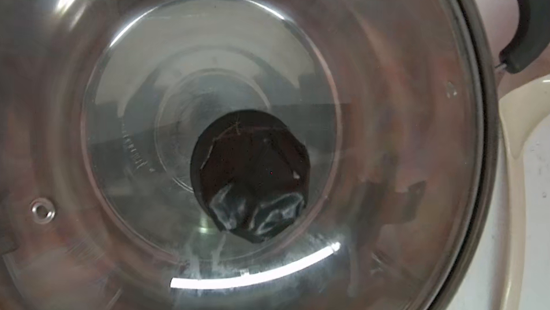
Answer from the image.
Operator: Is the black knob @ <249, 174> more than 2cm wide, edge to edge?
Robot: yep
